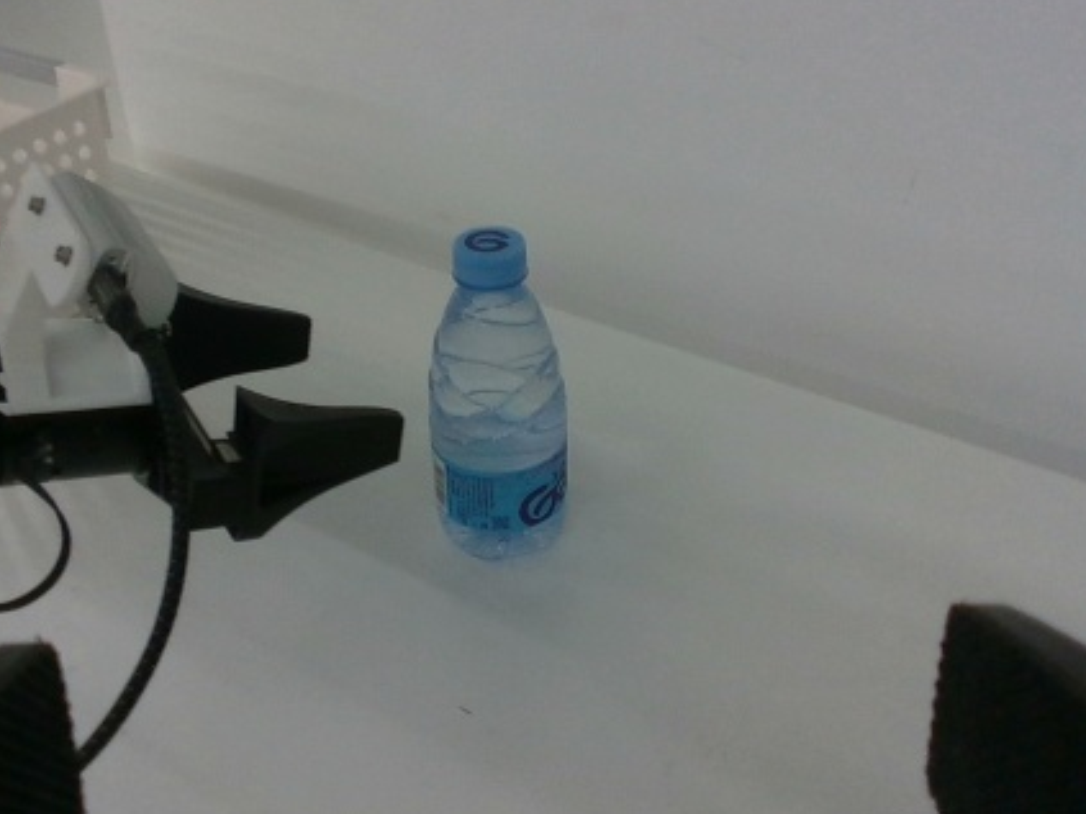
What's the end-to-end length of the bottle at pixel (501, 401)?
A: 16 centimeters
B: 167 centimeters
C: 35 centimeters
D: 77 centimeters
A
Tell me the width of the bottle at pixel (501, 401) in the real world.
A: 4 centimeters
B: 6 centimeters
B
